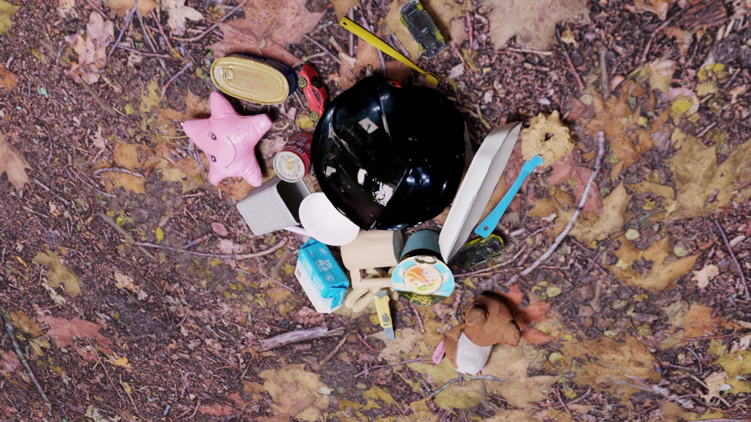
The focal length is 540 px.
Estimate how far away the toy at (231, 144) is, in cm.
102.2
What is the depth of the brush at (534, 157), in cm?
91.1
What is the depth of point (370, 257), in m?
1.00
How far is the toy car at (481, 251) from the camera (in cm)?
101.2
